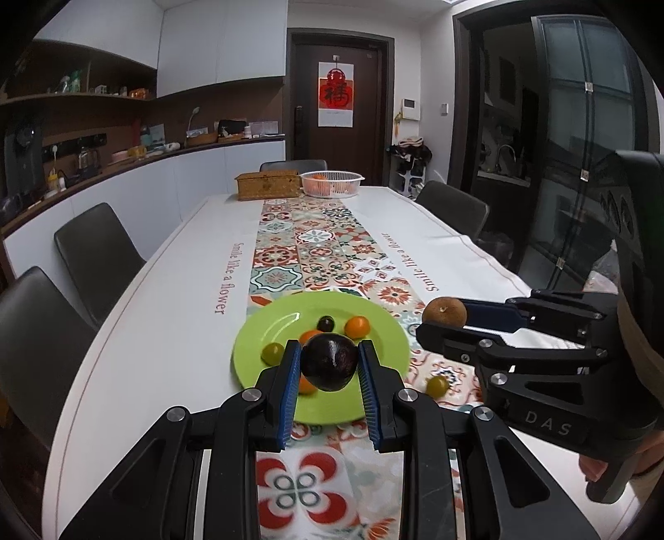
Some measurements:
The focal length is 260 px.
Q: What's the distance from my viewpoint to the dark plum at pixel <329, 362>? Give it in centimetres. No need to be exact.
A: Roughly 11 cm from the viewpoint.
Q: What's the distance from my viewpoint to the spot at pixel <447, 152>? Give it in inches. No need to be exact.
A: Depth: 67 in.
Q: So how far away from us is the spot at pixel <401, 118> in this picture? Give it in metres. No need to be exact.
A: Approximately 1.94 m.
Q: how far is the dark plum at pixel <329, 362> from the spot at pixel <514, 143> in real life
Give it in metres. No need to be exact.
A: Straight line: 3.39 m.
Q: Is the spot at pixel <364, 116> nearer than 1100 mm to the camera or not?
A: No.
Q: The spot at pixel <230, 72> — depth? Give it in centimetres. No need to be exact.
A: The camera is 128 cm from the spot at pixel <230, 72>.
